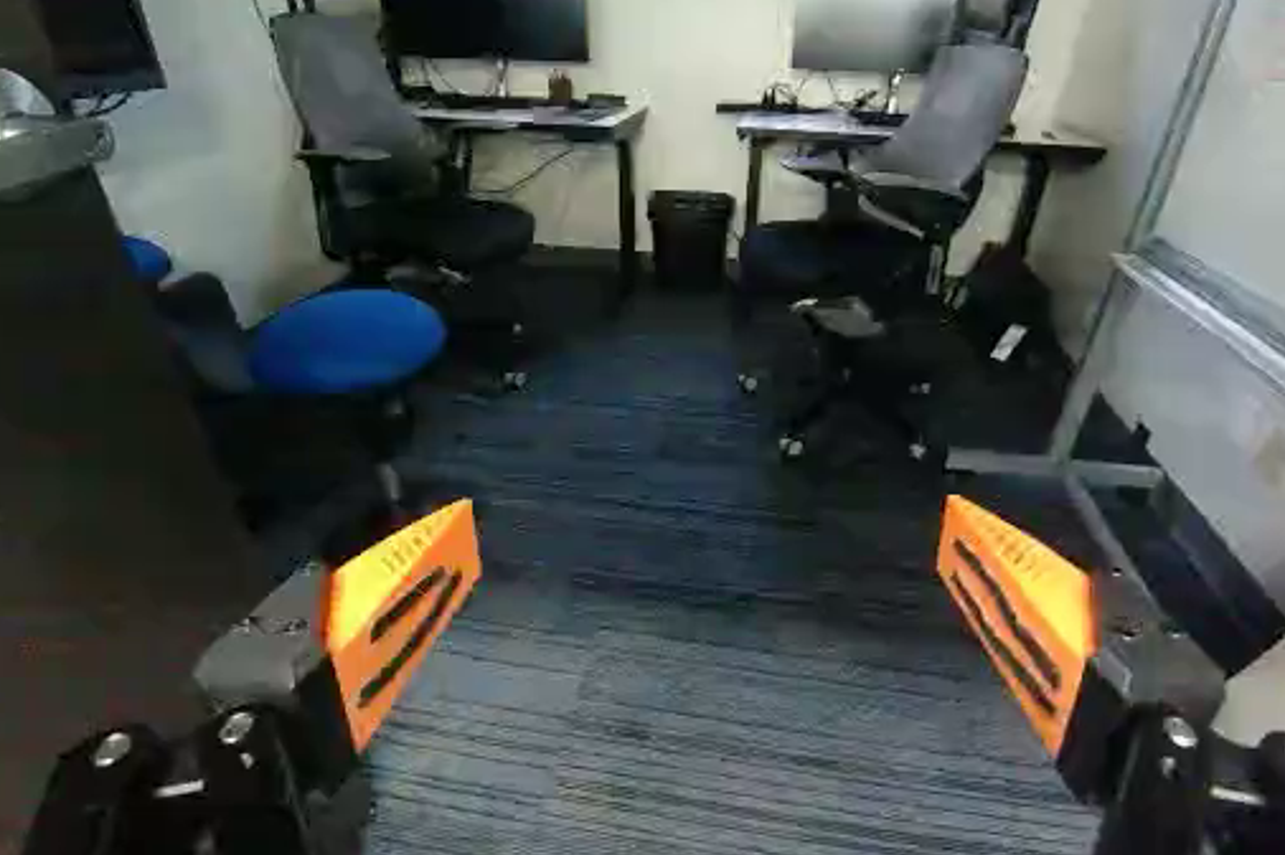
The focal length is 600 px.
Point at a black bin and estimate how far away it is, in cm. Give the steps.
Position in the image: (689, 219)
Endpoints: (692, 191), (692, 290)
Apparent span = 290 - 191 = 99 px
True span ≈ 42.4 cm
Distance from the camera = focal length × true span / apparent span = 600 × 42.4 / 99 = 257.0 cm
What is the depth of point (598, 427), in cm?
179.4
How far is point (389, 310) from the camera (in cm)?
114.2
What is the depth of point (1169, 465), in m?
1.538
